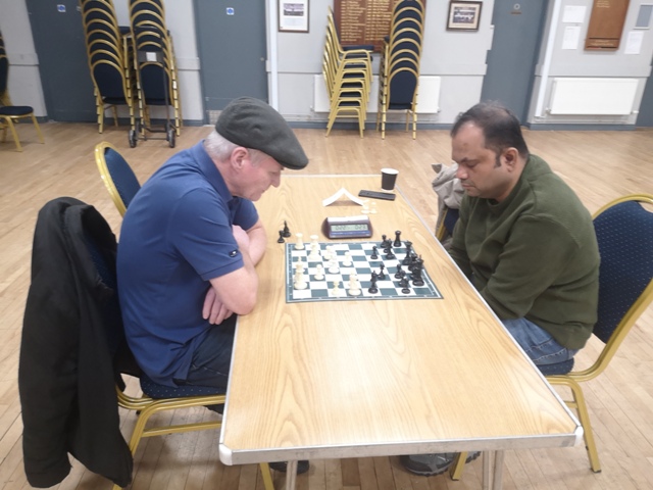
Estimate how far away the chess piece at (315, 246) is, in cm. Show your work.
Edges: (314, 234), (314, 261)
True size: about 9.8 cm
Size in pixels = 261 - 234 = 27 px
Focal length: about 510 px
Distance from the camera = focal length * true size / size in pixels = 510 * 9.8 / 27 = 185.1 cm
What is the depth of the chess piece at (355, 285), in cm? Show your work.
Edges: (353, 273), (353, 296)
True size: about 7.1 cm
Size in pixels = 296 - 273 = 23 px
Distance from the camera = focal length * true size / size in pixels = 510 * 7.1 / 23 = 157.4 cm
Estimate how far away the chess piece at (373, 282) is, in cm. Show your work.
Edges: (373, 271), (373, 294)
True size: about 7.2 cm
Size in pixels = 294 - 271 = 23 px
Distance from the camera = focal length * true size / size in pixels = 510 * 7.2 / 23 = 159.7 cm
